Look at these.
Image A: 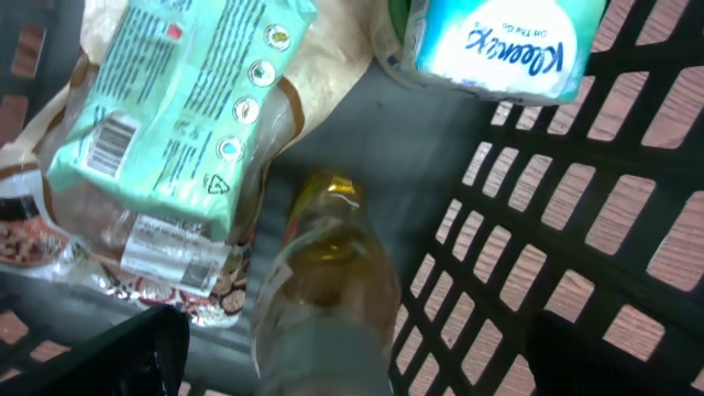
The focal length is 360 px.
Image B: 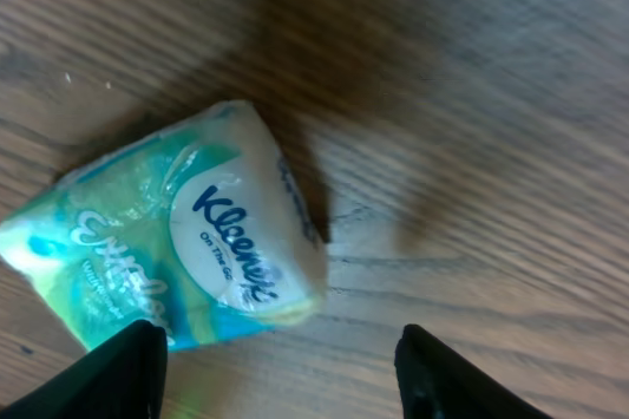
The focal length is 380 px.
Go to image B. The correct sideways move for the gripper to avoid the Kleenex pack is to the right.
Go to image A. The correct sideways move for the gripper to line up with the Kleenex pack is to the right.
